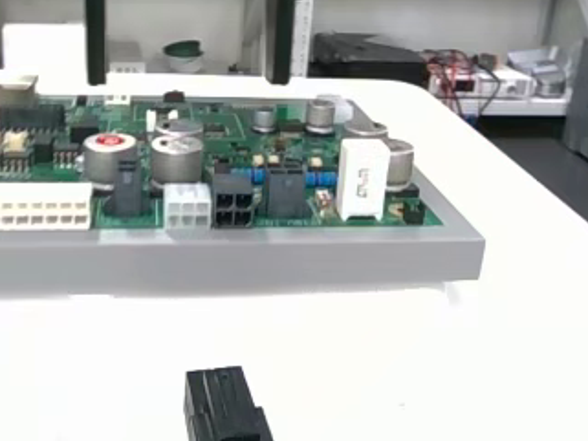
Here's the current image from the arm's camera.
Operator: Can you estimate how long the white block at (363, 174) is in cm?
Robot: Looks like 2.6 cm.
Operator: Determine whether the white block at (363, 174) is wider than 3 cm. (Y/N)
Robot: N
Operator: What gripper opening do I need for the white connector at (180, 207) in cm?
Robot: That'd be about 1.5 cm.
